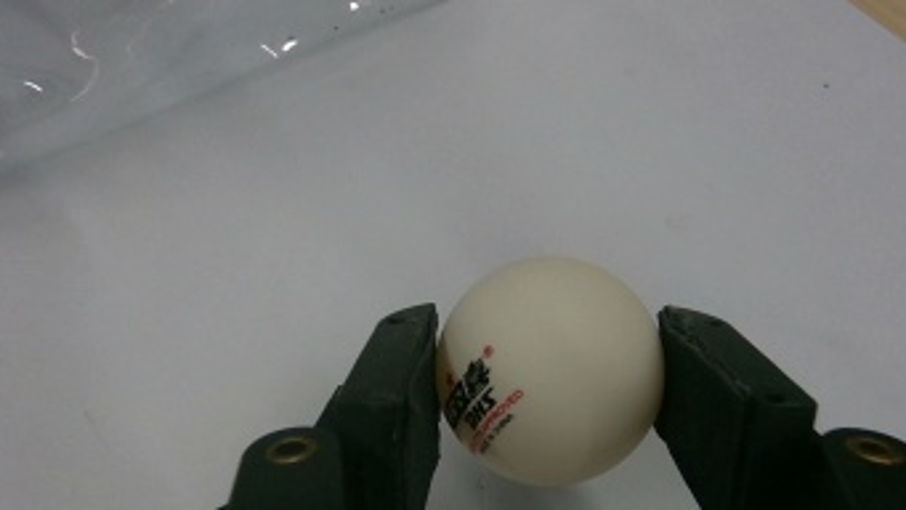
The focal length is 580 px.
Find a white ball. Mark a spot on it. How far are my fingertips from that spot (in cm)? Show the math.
Where the fingertips would meet: at (546, 351), depth ≈ 11.2 cm
White ball: at (551, 349), depth ≈ 7.6 cm
Ahead = object depth − fingertip depth = 7.6 − 11.2 = -3.6 cm
Right of the fingertips ≈ -0.2 cm
Down from the fingertips ≈ -0.2 cm
Distance = √(ahead² + right² + down²) = √((-3.6)² + (-0.2)² + (-0.2)²) = 3.6 cm
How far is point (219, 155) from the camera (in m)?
0.166
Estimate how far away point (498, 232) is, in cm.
16.5
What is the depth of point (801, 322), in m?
0.162
